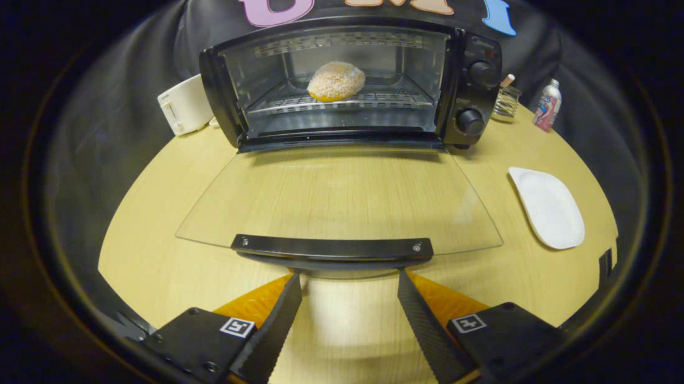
Of the surface at 358,308 and the surface at 280,138, the lower depth value goes to the surface at 358,308.
Along the camera's viewing axis, the surface at 280,136 is 25 centimeters out.
The distance from the camera to the surface at 486,222 is 18 centimeters.
From the lens, the surface at 302,342 is about 11 centimeters away.
The surface at 434,62 and the surface at 302,342 sit about 36 centimeters from each other.
Taking depth into account, the surface at 280,138 and the surface at 486,222 are 28 centimeters apart.
Relative to the camera, the surface at 220,154 sits at a depth of 29 centimeters.
